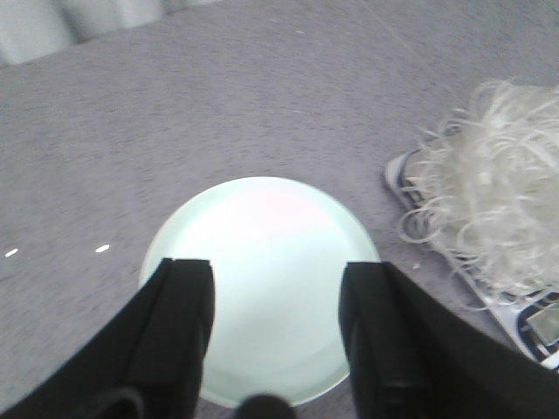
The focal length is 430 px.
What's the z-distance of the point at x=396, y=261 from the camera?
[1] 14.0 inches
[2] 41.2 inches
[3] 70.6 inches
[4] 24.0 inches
[1]
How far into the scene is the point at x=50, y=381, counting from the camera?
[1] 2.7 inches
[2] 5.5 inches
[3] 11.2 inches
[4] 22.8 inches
[1]
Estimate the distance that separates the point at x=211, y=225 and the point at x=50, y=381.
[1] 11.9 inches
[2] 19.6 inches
[1]
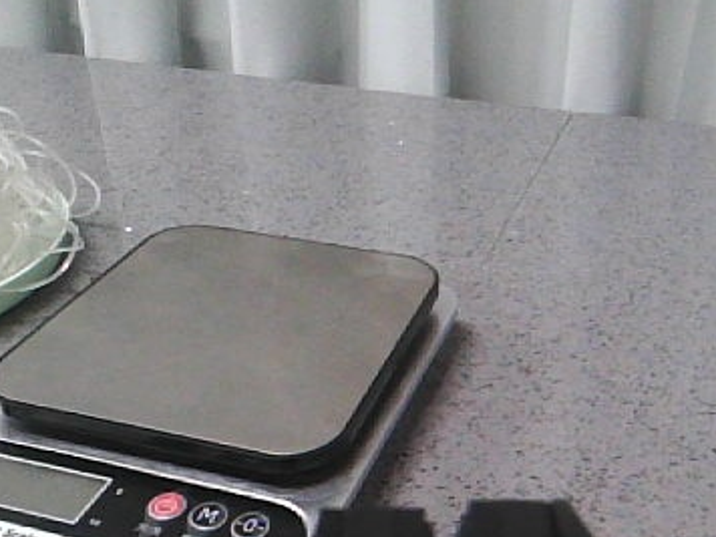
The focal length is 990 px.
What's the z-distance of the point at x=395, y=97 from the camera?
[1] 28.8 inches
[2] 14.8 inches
[1]
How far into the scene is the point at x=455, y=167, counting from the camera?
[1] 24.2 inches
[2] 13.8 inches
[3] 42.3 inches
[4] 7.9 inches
[1]
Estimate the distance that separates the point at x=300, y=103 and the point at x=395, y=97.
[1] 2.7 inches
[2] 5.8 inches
[1]
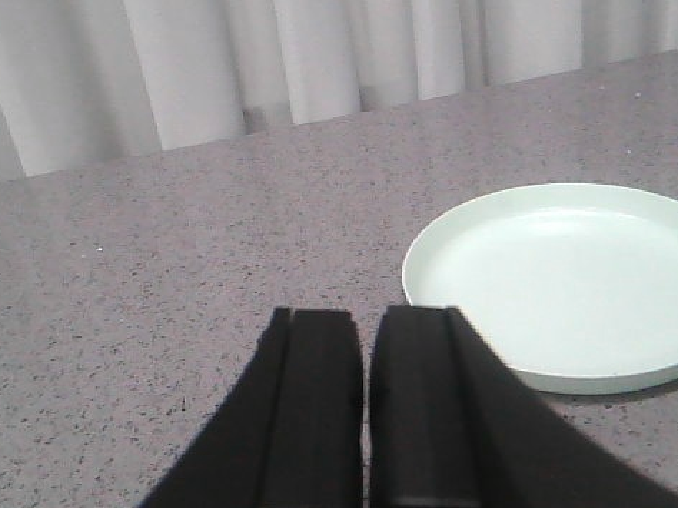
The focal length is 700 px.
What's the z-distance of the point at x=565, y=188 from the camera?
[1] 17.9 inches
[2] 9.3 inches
[1]
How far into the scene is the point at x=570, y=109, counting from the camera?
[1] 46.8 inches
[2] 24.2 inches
[2]
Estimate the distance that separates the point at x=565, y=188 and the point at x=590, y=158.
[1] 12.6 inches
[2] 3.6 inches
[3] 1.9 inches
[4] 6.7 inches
[2]
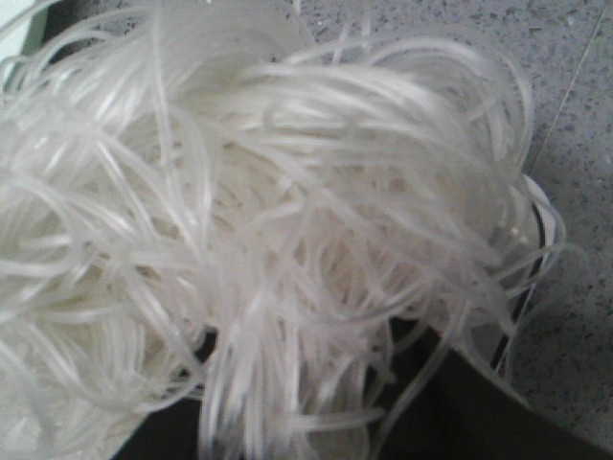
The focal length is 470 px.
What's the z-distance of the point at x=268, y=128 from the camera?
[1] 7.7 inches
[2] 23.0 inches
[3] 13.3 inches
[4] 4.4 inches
[4]
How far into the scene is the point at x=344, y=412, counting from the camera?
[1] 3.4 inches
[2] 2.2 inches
[1]
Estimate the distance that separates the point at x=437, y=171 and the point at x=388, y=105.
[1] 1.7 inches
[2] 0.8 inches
[2]
